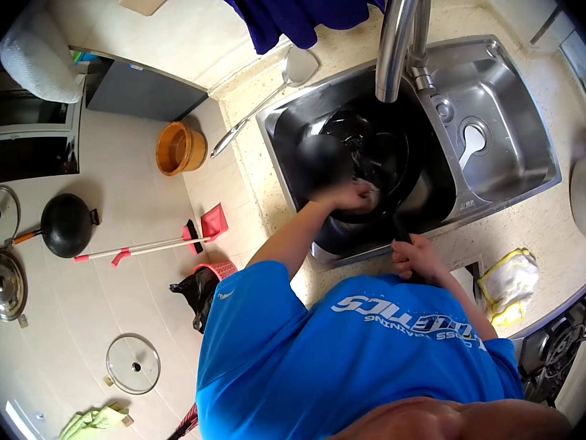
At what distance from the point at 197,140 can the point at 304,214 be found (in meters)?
1.33

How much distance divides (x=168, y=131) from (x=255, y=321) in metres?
1.64

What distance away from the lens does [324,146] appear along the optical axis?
582 millimetres

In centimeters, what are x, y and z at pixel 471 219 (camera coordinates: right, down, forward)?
(35.3, -0.5, 34.4)

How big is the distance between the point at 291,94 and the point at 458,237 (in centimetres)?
46.6

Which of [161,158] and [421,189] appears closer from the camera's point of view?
[421,189]

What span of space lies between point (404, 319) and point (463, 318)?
9.7 cm

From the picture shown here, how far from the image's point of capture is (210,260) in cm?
170.8

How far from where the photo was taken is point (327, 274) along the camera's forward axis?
47.6cm

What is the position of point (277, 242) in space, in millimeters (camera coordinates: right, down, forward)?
(-26, 37, 385)

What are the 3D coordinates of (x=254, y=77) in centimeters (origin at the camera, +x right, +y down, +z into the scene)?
(-9.8, -36.0, 48.3)

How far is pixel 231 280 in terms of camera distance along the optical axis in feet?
0.99

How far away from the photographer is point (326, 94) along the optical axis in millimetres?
472

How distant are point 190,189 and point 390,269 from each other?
1.70 m

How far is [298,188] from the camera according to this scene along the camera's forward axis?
0.56 m

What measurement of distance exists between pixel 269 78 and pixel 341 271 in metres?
0.48

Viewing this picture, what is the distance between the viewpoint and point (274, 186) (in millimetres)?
500

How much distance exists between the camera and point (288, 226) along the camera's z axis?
1.318 feet

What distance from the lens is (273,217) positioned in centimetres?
51.1
